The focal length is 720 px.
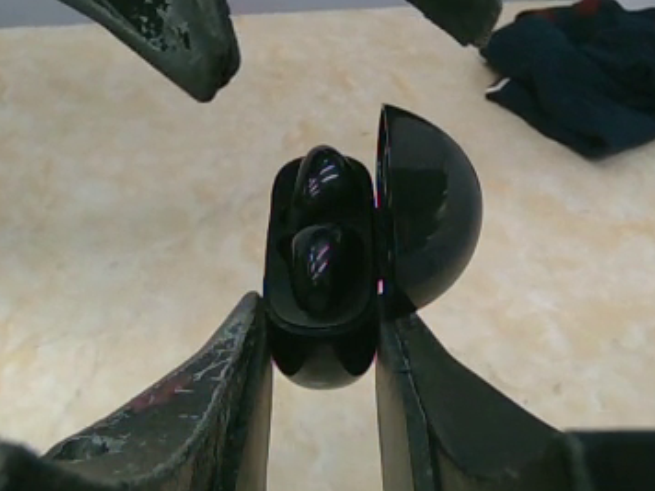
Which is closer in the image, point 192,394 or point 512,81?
point 192,394

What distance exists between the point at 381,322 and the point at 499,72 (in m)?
0.60

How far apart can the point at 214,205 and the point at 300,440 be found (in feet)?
0.63

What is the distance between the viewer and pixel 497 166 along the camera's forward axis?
0.59m

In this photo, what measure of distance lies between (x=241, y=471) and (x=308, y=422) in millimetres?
317

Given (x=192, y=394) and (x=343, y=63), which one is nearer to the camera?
(x=192, y=394)

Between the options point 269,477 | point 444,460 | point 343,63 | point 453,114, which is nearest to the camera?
point 444,460

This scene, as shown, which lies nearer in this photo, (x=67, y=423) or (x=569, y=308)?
(x=67, y=423)

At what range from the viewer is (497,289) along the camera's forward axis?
487mm

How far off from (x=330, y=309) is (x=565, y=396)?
1.148 ft

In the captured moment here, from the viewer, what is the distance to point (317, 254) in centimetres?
12.2

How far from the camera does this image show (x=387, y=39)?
28.23 inches

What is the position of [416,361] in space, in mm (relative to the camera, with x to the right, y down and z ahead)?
(13, 17, 106)

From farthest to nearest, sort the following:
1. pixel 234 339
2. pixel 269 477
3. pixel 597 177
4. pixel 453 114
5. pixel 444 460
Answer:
pixel 453 114 → pixel 597 177 → pixel 269 477 → pixel 234 339 → pixel 444 460

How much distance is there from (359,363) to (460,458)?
0.191 ft

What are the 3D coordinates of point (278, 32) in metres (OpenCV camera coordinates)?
(-0.048, -0.209, 0.701)

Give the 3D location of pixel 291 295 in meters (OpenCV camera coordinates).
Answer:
(-0.006, 0.008, 0.125)

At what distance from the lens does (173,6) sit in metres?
0.12

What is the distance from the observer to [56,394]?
39.5cm

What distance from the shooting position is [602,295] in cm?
49.4

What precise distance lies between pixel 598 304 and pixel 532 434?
1.446 ft

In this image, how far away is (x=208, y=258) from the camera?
478mm

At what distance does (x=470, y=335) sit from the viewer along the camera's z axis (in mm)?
455
